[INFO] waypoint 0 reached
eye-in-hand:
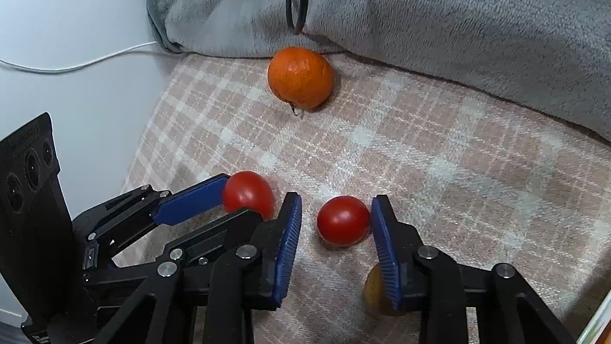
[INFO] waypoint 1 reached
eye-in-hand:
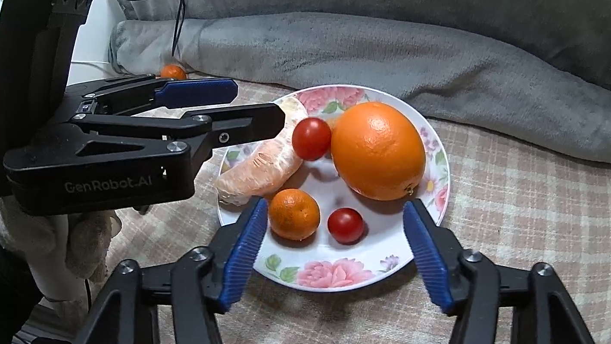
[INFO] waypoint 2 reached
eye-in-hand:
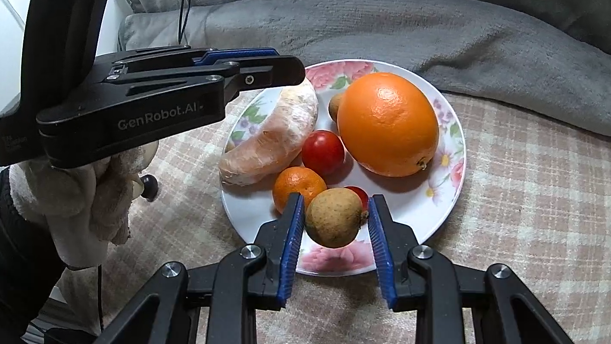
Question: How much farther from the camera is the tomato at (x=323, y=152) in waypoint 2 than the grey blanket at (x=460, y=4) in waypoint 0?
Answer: 9.0 cm

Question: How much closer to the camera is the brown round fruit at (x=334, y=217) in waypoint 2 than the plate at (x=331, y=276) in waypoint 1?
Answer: 3.6 cm

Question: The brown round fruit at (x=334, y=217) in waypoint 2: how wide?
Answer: 2.6 cm

